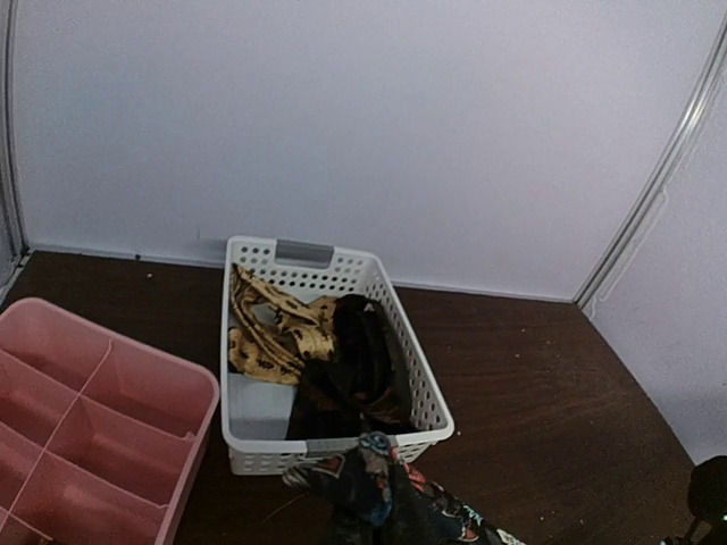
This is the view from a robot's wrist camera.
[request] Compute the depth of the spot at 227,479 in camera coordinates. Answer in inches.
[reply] about 12.0 in
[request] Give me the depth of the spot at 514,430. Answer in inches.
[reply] about 18.4 in
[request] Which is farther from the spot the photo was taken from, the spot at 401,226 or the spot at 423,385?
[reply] the spot at 401,226
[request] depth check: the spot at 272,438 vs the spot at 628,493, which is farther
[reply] the spot at 628,493
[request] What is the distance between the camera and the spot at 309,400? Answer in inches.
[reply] about 15.6 in
